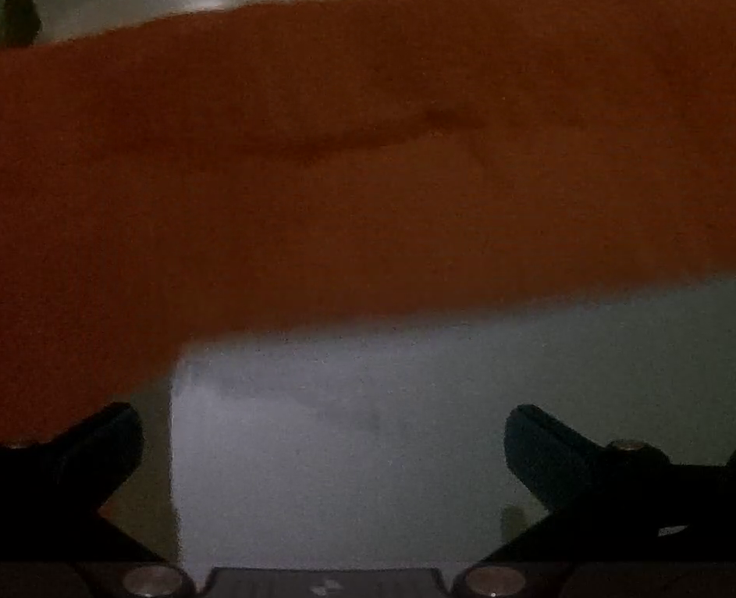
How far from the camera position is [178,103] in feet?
1.430

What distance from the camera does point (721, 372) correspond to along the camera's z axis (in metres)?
0.329

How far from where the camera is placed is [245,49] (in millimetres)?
469

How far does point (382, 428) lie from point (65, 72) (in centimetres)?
42.5

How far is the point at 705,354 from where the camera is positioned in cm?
33.5

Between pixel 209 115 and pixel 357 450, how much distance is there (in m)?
0.282

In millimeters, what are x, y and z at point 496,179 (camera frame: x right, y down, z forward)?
(91, -84, 401)

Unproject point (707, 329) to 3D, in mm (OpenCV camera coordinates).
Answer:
(229, 22, 344)

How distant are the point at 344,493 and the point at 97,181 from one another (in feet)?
0.935

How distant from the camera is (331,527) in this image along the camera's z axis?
0.924 ft

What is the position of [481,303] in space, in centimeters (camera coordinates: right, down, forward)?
(6.9, 0.3, 35.0)

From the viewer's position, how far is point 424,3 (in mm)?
511

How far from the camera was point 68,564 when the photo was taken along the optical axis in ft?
0.198

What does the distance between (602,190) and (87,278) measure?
0.367m

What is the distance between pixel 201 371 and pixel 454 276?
0.532ft

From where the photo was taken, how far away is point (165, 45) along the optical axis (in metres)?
0.471

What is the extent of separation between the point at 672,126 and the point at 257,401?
40.5 cm

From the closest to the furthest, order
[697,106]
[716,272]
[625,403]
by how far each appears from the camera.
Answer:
[625,403], [716,272], [697,106]

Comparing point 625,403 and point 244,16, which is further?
point 244,16

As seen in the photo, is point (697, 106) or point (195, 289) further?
point (697, 106)

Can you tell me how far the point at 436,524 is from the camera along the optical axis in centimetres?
28.3

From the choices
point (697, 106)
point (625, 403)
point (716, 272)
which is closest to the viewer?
point (625, 403)
